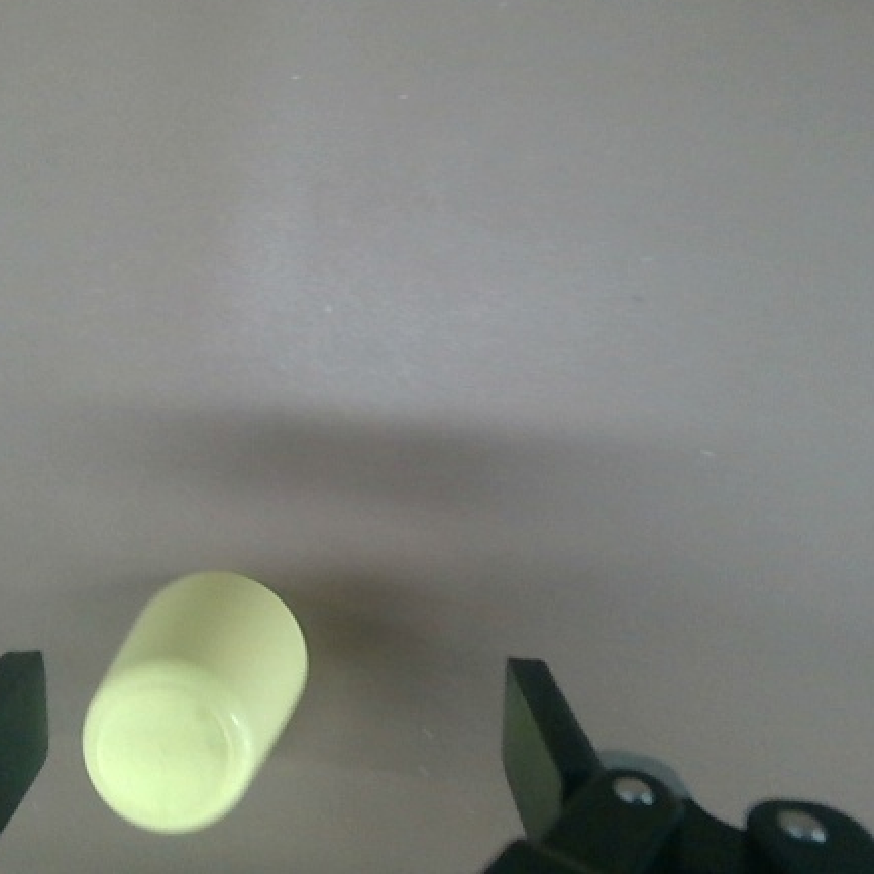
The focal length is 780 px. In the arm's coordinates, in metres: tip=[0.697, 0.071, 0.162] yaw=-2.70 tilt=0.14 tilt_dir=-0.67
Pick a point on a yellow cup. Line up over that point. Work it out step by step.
Yellow cup: pixel (198, 701)
Spot straight below the gripper: (329, 538)
Offset right in the picture: about -0.037 m
Offset up in the picture: about -0.038 m
Picture right, in the arm's axes = (cos(yaw), sin(yaw)) = (cos(-2.70), sin(-2.70)) = (-0.904, -0.427)
Picture up, in the arm's axes = (-sin(yaw), cos(yaw)) = (0.427, -0.904)
Move = offset right * picture right + offset up * picture up = -0.037 * (-0.904, -0.427) + (-0.038) * (0.427, -0.904) = (0.017, 0.050) m
Goal = tip + move = (0.697, 0.071) + (0.017, 0.050) = (0.714, 0.121) m
Length of the move = sqrt(0.017^2 + 0.050^2) = 0.053 m
Already lined up (within 0.02 m)? 0.053 >= 0.02, so no
